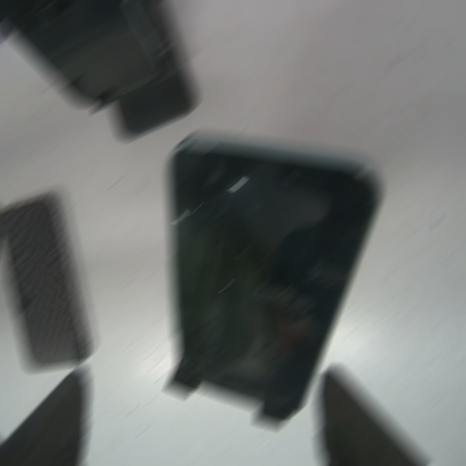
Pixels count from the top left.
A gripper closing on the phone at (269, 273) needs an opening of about 70 mm.
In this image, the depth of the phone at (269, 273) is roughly 124 mm.
